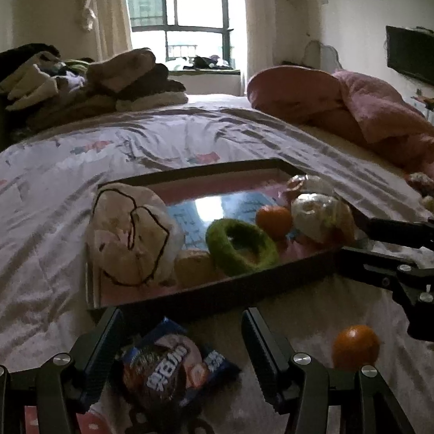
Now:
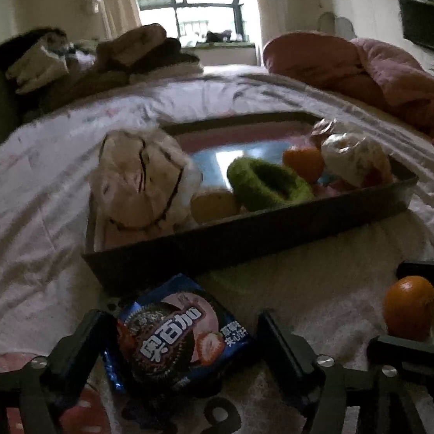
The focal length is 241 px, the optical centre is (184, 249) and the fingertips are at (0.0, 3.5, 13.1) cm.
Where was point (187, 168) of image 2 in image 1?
[173, 233]
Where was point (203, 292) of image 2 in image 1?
[186, 332]
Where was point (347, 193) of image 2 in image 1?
[308, 256]
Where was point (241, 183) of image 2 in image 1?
[217, 249]
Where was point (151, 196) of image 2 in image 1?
[141, 256]
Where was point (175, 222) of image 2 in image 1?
[161, 279]
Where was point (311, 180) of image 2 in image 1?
[280, 236]
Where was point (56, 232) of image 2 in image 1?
[53, 275]
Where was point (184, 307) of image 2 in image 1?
[173, 346]
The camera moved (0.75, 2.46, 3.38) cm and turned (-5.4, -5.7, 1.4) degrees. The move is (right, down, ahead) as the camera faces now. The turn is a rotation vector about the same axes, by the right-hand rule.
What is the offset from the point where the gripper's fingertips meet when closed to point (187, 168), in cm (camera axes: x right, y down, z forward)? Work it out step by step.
In image 1: (173, 233)
Lens distortion: small
With the camera's turn undone = (173, 233) rotated by (5.4, 5.7, -1.4) degrees = (196, 210)
Parallax in y = 210 - 168 = 42 px
Pixels from centre = 210 - 249 = -39 px
Depth = (focal length × move down - pixels from centre × move ahead) / parallax = (241 × 2.46 - (-39) × 3.38) / 42 = (592.86 - (-131.82)) / 42 = 724.68 / 42 = 17.3 cm
Right of the camera ≈ 0.2 cm
Down from the camera ≈ -6.0 cm
From the fingertips = (right, down, depth) - fingertips = (0.2, -6.0, 17.3) - (0.0, 3.5, 13.1) = (0.2, -9.5, 4.2) cm
Would the fingertips close on that exact spot? no
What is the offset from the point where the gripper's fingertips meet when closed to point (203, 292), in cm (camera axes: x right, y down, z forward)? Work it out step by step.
In image 1: (186, 332)
Lens distortion: too large to triangulate
Depth by eye ≈ 11.7 cm
Right of the camera = (x - centre x) × depth / focal length = (203 - 184) × 11.7 / 241 = 0.9 cm
Down from the camera = (y - centre y) × depth / focal length = (292 - 249) × 11.7 / 241 = 2.1 cm
From the fingertips = (right, down, depth) - fingertips = (0.9, 2.1, 11.7) - (0.0, 3.5, 13.1) = (0.9, -1.4, -1.4) cm
Would the fingertips close on that exact spot? maybe
